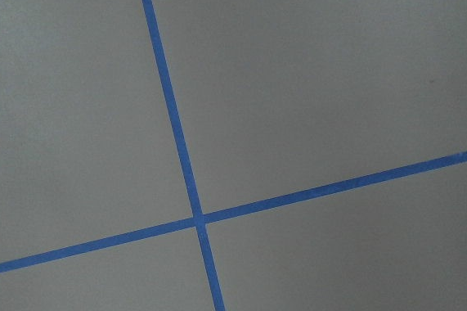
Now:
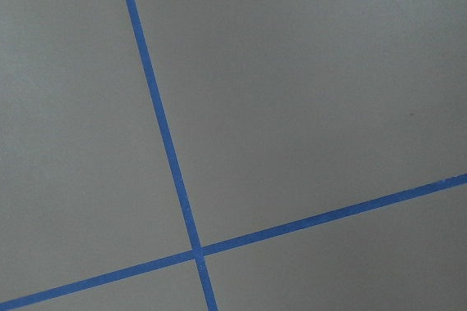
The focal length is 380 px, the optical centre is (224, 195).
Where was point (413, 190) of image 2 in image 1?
[427, 162]
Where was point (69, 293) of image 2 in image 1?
[64, 257]
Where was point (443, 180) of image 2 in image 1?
[460, 153]
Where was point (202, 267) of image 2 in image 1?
[203, 235]
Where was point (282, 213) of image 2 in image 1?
[289, 182]
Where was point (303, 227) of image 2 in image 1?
[310, 197]
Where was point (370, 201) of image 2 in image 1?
[381, 173]
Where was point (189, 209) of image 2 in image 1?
[191, 175]
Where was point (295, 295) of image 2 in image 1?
[298, 267]
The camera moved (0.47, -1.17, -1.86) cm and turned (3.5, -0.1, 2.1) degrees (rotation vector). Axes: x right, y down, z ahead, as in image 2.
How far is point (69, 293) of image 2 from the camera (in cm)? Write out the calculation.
Match in image 1: (64, 257)
Lens distortion: small
Corrected for the turn = (64, 257) rotated by (-3.5, 0.1, -2.1) degrees = (66, 287)
Disparity in y = 287 - 293 = -6 px, too small to triangulate
Depth by eye ≈ 42.3 cm
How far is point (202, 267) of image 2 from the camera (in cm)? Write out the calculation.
Match in image 1: (203, 235)
Lens distortion: small
Corrected for the turn = (203, 235) rotated by (-3.5, 0.1, -2.1) degrees = (205, 259)
Disparity in y = 259 - 267 = -8 px, too small to triangulate
Depth by eye ≈ 41.3 cm
